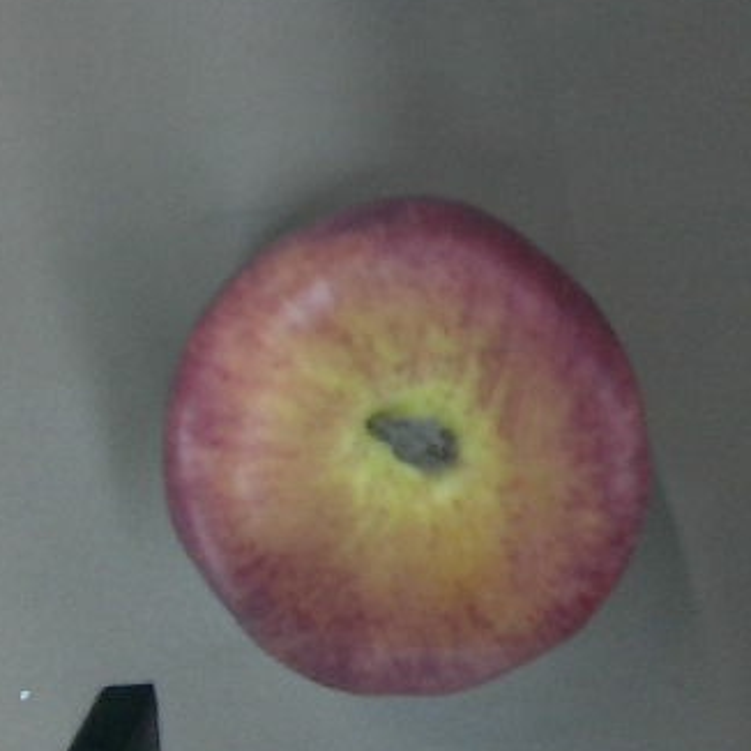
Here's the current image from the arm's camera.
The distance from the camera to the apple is 5.6 inches.
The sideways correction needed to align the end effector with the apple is 0.4 inches to the left.
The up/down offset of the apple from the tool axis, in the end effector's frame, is 1.6 inches up.
